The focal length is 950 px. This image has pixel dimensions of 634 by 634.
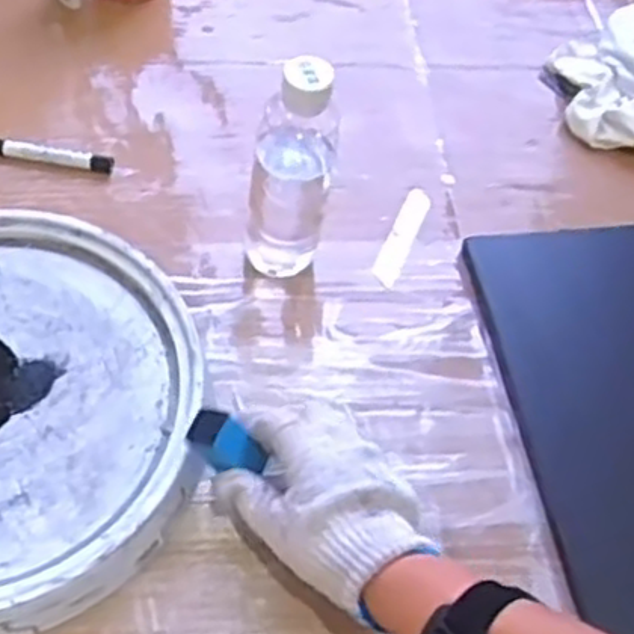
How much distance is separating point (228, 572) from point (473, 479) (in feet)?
0.573

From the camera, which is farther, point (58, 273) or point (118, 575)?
point (58, 273)

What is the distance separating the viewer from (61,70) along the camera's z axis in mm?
872

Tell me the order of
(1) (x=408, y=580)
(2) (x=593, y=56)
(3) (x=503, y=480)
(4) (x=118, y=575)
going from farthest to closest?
(2) (x=593, y=56), (3) (x=503, y=480), (4) (x=118, y=575), (1) (x=408, y=580)

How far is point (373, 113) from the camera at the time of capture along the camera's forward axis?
33.83 inches

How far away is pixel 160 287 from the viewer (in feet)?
2.211

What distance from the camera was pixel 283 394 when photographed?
2.202 feet

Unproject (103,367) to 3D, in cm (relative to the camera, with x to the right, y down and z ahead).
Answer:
(-14.6, 3.4, 64.8)

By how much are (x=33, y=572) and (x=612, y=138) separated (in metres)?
0.598

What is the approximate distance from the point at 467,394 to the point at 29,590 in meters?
0.325

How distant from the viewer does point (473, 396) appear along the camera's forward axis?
0.695 m

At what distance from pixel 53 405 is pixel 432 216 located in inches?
13.78

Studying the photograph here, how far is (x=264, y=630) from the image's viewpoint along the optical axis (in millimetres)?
581

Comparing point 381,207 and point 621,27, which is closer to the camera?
point 381,207

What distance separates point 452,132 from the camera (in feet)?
2.830

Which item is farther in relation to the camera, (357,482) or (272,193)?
(272,193)

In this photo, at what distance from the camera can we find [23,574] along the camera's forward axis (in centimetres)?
55.9

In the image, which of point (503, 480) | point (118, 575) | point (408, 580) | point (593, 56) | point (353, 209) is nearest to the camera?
point (408, 580)

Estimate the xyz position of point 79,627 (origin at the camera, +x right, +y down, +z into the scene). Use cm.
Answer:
(-14.1, 18.2, 57.0)

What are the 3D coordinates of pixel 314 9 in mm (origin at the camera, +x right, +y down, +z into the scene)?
(-2, -308, 939)

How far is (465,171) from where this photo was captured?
32.92 inches

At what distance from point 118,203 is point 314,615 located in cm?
35.1

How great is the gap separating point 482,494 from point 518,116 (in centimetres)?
39.6
